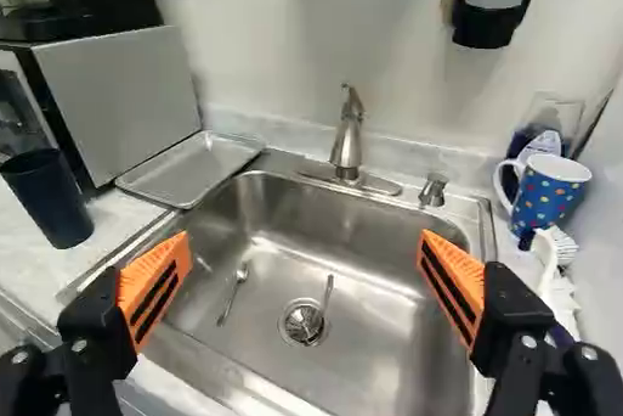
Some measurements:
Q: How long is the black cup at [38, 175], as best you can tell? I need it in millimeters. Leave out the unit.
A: 175
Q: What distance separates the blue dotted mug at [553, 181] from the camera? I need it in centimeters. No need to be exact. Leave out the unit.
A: 44
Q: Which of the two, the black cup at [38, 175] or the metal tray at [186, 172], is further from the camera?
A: metal tray
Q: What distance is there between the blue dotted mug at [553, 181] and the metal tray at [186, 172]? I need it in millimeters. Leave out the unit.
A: 736
